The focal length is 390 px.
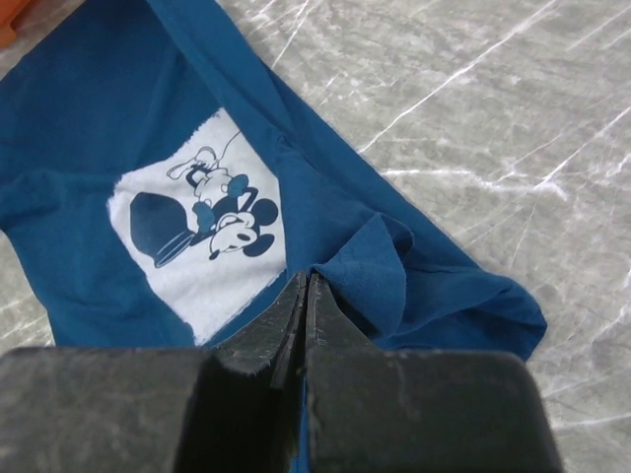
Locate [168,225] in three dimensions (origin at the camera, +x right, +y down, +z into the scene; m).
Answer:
(-0.147, -0.009, 0.366)

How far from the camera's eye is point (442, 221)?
0.311 meters

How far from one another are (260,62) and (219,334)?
0.839 feet

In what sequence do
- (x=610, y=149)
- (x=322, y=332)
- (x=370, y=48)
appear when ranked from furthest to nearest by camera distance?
(x=370, y=48), (x=610, y=149), (x=322, y=332)

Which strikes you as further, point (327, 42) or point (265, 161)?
point (327, 42)

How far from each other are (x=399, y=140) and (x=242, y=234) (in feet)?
0.528

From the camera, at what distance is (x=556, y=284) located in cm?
28.1

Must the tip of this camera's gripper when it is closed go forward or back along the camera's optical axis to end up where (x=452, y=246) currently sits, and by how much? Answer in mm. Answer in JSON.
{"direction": "forward", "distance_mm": 145}

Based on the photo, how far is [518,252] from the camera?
0.292 m

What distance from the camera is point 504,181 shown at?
306 mm

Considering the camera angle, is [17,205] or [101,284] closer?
[101,284]

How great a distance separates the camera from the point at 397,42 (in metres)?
0.357

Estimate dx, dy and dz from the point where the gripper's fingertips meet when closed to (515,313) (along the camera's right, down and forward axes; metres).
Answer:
(0.138, 0.037, 0.117)

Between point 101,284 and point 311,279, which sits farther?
point 101,284

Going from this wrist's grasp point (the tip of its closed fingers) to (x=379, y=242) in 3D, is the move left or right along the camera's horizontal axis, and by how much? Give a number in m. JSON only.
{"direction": "right", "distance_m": 0.030}

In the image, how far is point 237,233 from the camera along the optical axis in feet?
1.144

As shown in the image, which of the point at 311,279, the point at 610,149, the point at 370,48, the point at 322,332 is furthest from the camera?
the point at 370,48

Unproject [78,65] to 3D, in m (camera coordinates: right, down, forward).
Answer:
(-0.285, -0.197, 0.446)

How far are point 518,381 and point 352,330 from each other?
0.059 m

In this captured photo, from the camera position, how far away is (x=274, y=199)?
34.7cm

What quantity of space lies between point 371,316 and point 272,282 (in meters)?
0.186

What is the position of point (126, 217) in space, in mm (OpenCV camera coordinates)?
(-192, -17, 376)

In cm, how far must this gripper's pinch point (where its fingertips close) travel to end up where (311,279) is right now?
1.4

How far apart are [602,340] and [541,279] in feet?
0.181

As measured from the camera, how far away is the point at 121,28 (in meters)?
0.440

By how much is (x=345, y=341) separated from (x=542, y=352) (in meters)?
0.251

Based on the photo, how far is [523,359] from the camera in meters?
0.270
